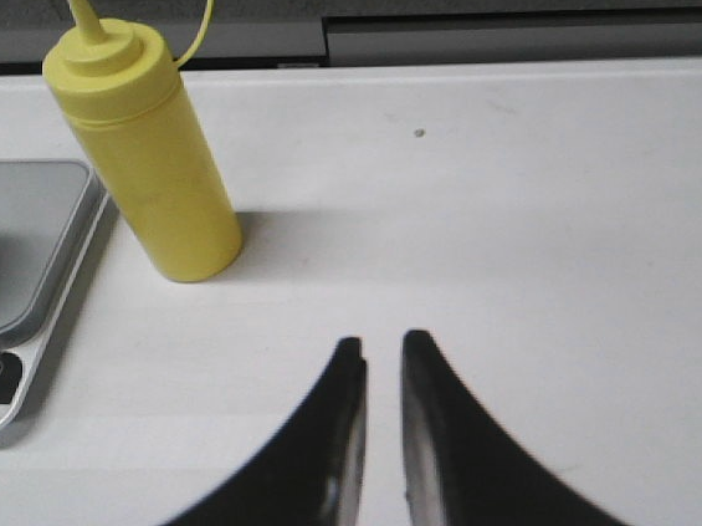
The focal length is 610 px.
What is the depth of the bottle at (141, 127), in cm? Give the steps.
Real span ≈ 5.9 cm
Edge pixels: (87, 156), (189, 102)
Apparent span = √((189 − 87)² + (156 − 102)²) = 115 px
Depth = focal length × real span / apparent span = 610 × 5.9 / 115 = 31.3 cm
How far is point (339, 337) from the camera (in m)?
0.38
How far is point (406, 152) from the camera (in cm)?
48.6
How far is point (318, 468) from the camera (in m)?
0.07
